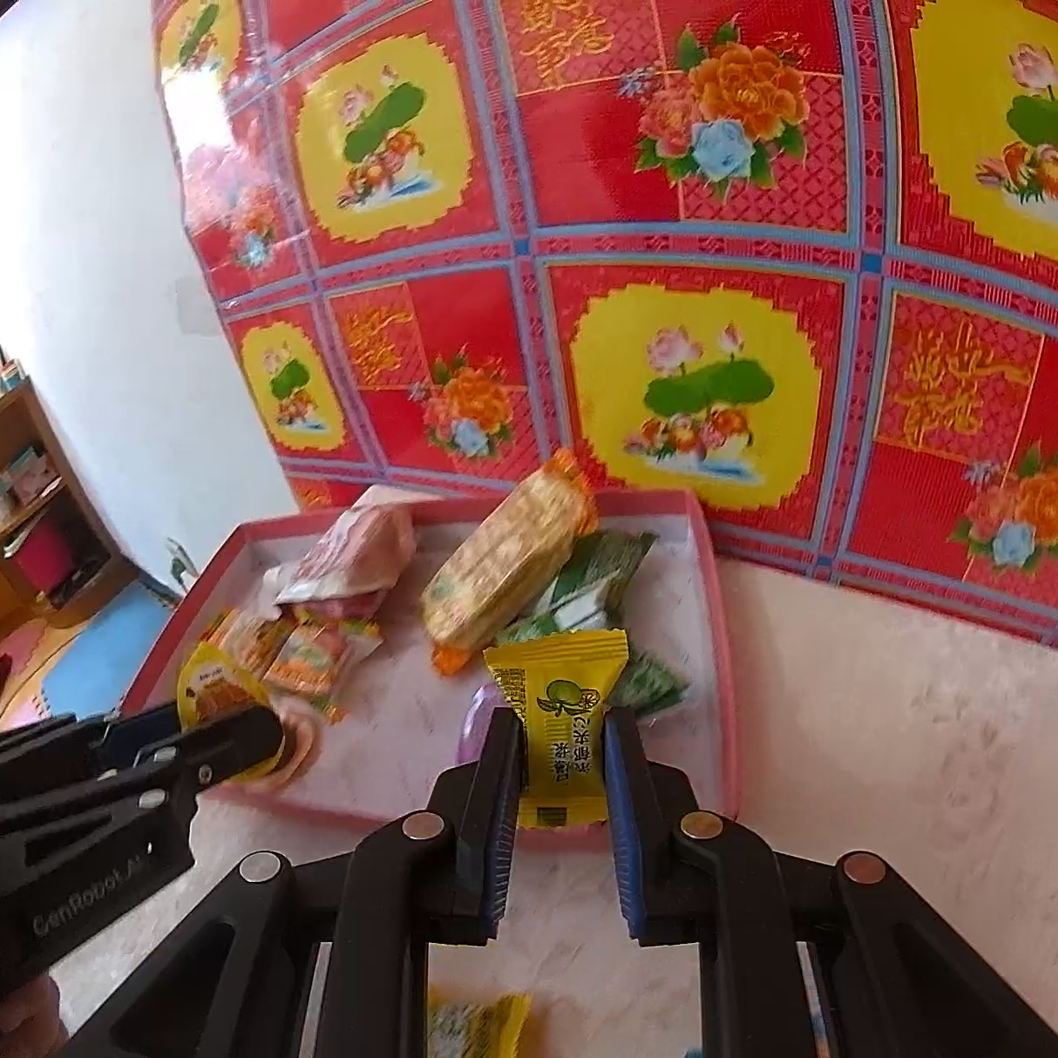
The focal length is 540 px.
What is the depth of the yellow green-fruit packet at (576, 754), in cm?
12.4
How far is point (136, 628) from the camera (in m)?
1.179
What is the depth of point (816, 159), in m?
0.128
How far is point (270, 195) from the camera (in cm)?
22.3
